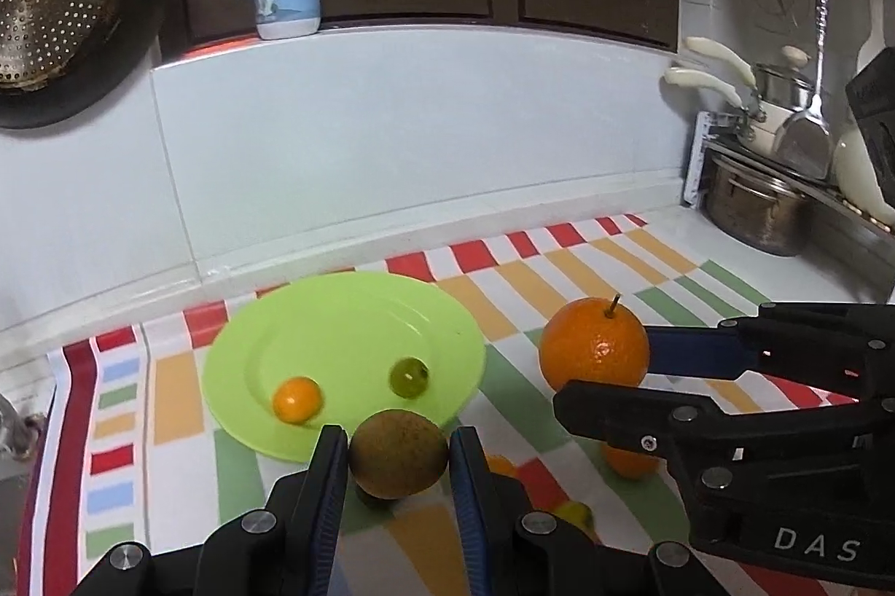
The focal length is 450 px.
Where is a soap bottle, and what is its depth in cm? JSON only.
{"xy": [279, 0], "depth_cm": 29.7}
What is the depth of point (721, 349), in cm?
12.9
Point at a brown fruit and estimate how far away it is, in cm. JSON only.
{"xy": [396, 447], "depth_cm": 11.0}
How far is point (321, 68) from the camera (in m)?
0.341
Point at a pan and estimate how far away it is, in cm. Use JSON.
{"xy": [93, 23], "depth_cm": 20.7}
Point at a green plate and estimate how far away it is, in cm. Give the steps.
Pixel: (339, 332)
Edges: (204, 396), (477, 326)
Apparent span = sqrt((477 - 204)^2 + (396 - 326)^2) = 282 px
Real span ≈ 21.9 cm
Depth = focal length * real span / apparent span = 450 * 21.9 / 282 = 34.9 cm
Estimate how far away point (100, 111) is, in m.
0.277
